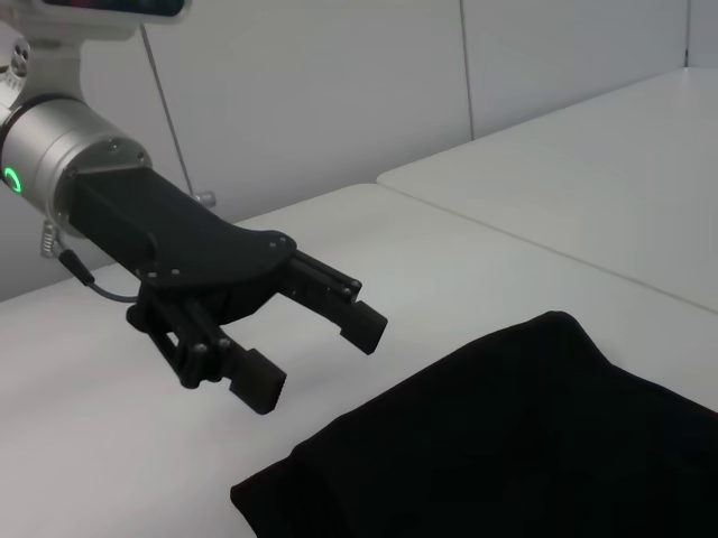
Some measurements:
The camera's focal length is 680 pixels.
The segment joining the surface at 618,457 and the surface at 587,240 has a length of 0.28 m.
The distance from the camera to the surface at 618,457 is 0.37 m.
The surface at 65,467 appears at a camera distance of 0.44 m.
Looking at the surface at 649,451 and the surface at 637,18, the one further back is the surface at 637,18.
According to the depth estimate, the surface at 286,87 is 0.84 m from the camera.
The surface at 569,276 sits 0.55 m from the camera.
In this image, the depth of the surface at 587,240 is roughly 0.61 m.
